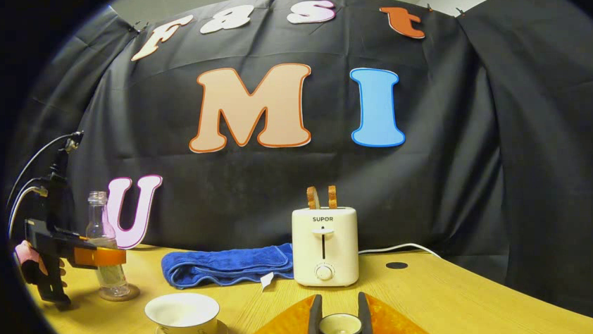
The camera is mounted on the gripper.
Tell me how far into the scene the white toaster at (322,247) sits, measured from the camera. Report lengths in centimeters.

38.7 cm

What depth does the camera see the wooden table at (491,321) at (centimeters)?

13.9 cm

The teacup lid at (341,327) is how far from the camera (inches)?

3.8 in

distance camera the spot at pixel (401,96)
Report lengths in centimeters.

65.8 cm

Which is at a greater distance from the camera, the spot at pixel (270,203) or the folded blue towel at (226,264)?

The spot at pixel (270,203)

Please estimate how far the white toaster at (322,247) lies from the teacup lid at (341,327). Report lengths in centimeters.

29.9 cm

